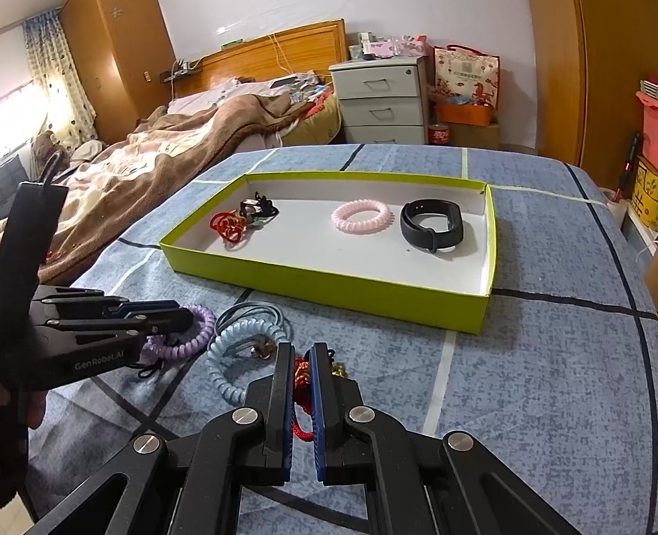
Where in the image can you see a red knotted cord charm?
(301, 376)

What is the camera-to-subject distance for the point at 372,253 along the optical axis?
0.842 ft

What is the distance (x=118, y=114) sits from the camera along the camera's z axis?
188.0 cm

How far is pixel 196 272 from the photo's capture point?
267mm

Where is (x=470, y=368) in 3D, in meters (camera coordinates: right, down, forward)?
(0.083, 0.057, 0.164)

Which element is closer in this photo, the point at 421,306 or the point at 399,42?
the point at 421,306

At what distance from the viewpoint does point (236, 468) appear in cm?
5.8

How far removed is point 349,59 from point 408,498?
1.91 m

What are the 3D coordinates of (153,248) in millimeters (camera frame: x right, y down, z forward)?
(-204, -24, 331)

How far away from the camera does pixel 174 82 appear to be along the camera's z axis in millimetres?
1973

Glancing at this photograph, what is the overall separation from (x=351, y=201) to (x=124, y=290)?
256 mm

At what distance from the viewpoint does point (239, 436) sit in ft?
0.21

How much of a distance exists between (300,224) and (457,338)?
189 mm

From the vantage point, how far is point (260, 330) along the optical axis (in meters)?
0.19

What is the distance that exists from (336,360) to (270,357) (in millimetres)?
42

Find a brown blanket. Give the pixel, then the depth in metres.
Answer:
(178,144), 1.080 metres

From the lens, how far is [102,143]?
6.845 feet

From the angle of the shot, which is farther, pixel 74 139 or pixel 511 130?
pixel 74 139

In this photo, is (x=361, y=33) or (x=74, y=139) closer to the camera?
(x=361, y=33)
